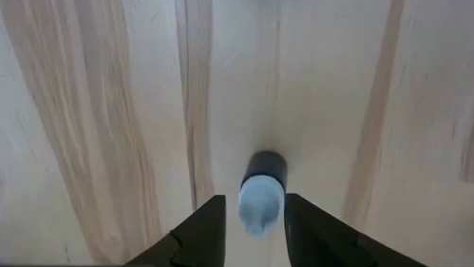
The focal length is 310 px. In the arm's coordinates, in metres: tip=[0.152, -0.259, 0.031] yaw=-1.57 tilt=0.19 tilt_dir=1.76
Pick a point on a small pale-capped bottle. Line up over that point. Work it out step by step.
Small pale-capped bottle: at (261, 193)
Going straight down, the gripper lands at: (257, 209)
Offset right in the image ≈ 0.001 m
Offset up in the image ≈ 0.005 m
Image right, in the arm's axes = (cos(yaw), sin(yaw)) = (cos(-1.57), sin(-1.57)) = (0.001, -1.000)
Image up, in the arm's axes = (-sin(yaw), cos(yaw)) = (1.000, 0.001)
Move = offset right × image right + offset up × image up = 0.001 × (0.001, -1.000) + 0.005 × (1.000, 0.001) = (0.005, -0.001) m
New position = tip + move = (0.152, -0.259) + (0.005, -0.001) = (0.157, -0.260) m
Length of the move = √(0.005² + (-0.001)²) = 0.005 m
Lined up to begin with (within 0.02 m)? 0.005 < 0.02, so yes
